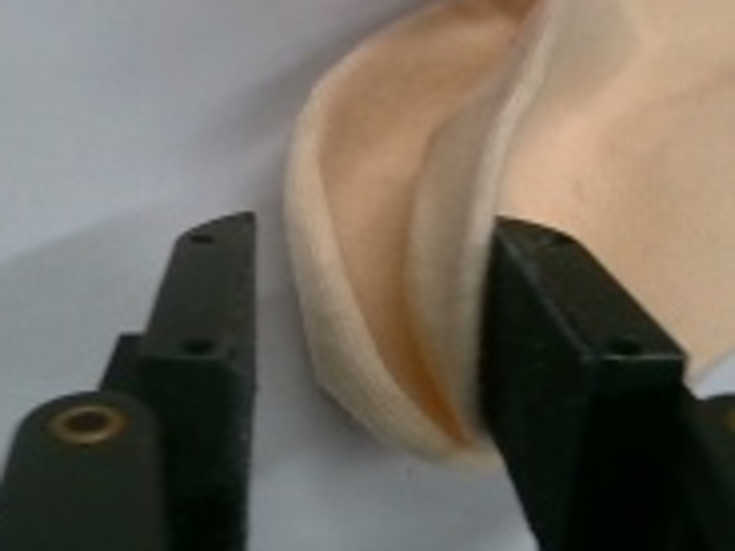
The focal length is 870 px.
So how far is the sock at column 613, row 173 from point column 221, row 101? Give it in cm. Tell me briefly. Somewhere around 6.8 cm.
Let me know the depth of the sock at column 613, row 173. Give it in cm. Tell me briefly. The depth is 15.2 cm.
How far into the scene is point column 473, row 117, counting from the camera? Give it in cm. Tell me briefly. Estimated at 12.6 cm.
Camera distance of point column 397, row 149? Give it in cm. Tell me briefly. Roughly 13.1 cm from the viewpoint.
